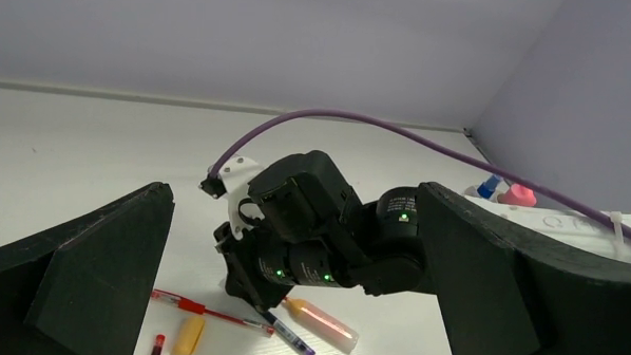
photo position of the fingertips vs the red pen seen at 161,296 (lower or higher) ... Higher
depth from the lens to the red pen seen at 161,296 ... 0.459 m
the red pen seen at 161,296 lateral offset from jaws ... Left 0.158 m
